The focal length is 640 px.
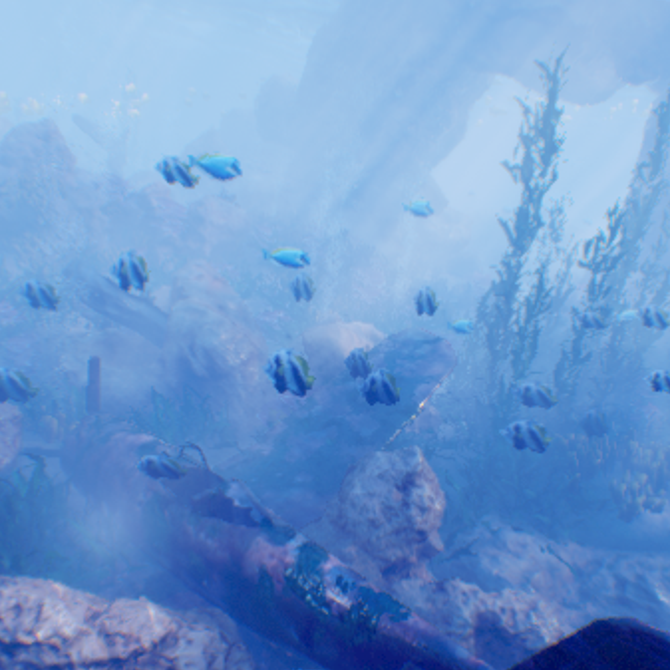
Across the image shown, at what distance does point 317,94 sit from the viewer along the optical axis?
35.7 metres

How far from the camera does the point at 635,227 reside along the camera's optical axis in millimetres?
15869

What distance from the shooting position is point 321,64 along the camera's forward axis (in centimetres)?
3457

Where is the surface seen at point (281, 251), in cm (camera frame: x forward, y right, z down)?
(1014, -82, -125)

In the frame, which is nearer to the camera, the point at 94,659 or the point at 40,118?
the point at 94,659

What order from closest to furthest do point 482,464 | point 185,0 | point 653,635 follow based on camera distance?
point 653,635 < point 482,464 < point 185,0

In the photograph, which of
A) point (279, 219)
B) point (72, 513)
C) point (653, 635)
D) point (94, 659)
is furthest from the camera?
point (279, 219)

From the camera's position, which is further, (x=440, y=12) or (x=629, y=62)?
(x=440, y=12)

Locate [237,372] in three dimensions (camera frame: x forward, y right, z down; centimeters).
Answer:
(1417, -213, 90)

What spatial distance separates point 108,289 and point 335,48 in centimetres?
2313

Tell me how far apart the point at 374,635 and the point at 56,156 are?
21200 millimetres

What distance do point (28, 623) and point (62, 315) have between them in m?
13.9

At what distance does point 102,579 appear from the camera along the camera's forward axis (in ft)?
28.2

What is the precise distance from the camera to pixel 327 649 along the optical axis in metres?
6.29

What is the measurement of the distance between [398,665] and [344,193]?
29989 millimetres

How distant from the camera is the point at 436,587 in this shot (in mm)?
7943

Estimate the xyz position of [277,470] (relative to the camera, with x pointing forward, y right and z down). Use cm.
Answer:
(1082, -98, 237)

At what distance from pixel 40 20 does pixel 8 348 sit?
186 ft

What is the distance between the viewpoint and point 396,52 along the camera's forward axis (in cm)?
3153

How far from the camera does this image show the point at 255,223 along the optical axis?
89.8ft

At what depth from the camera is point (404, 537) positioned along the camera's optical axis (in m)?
8.34

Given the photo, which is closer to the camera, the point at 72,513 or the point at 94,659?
the point at 94,659

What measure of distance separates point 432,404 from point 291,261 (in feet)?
25.5
